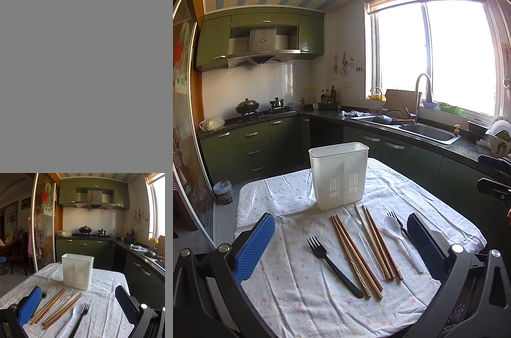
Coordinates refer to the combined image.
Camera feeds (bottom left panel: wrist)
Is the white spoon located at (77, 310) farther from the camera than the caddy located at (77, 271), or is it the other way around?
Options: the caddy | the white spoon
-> the caddy
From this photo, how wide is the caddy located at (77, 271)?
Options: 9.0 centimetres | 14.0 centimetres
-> 14.0 centimetres
